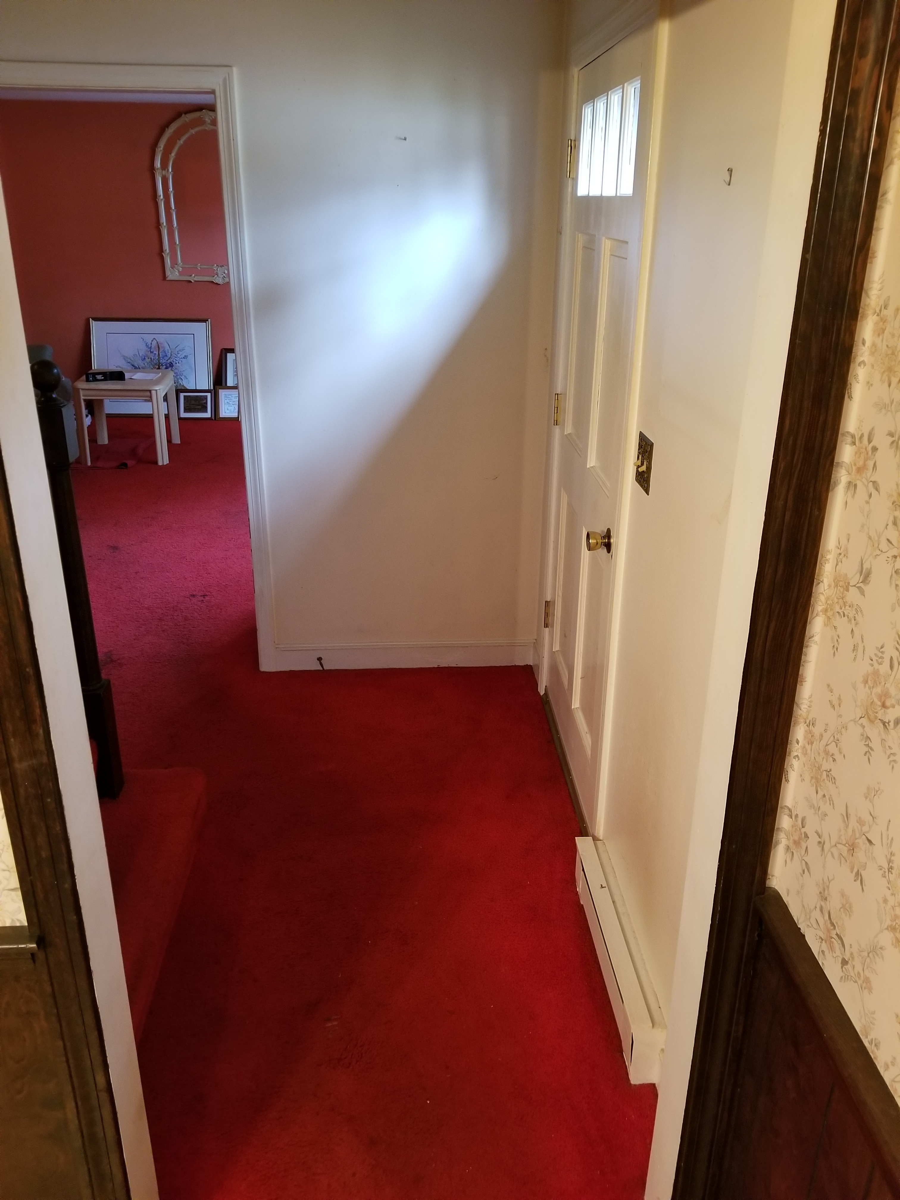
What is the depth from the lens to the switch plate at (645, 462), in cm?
193.1
